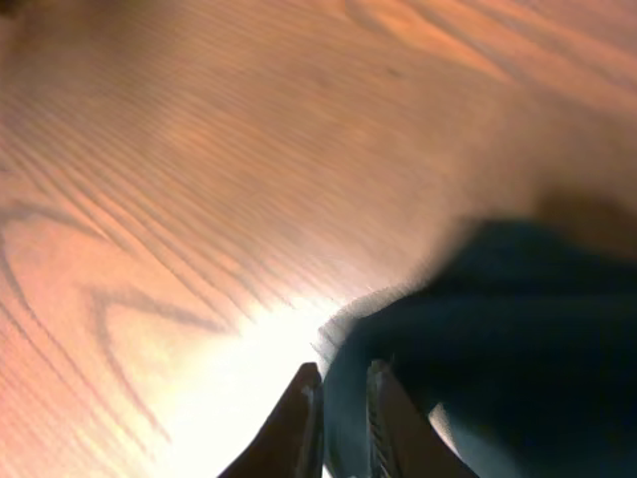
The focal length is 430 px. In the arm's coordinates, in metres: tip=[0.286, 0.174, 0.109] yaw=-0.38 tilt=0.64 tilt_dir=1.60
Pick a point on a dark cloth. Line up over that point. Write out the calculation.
Dark cloth: at (585, 356)
Going straight down, the gripper lands at: (412, 346)
Error right in the picture ~ 0.075 m
Error up in the picture ~ -0.002 m
Picture right, in the arm's axes = (cos(yaw), sin(yaw)) = (cos(-0.38), sin(-0.38)) = (0.929, -0.371)
Picture up, in the arm's axes = (-sin(yaw), cos(yaw)) = (0.371, 0.929)
Move = error right * picture right + error up * picture up = 0.075 * (0.929, -0.371) + (-0.002) * (0.371, 0.929) = (0.069, -0.030) m
Target = tip + move = (0.286, 0.174) + (0.069, -0.030) = (0.355, 0.144) m
Distance to move = sqrt(0.069**2 + (-0.030)**2) = 0.075 m
Lined up before the move (within 0.02 m)? 0.075 >= 0.02, so no
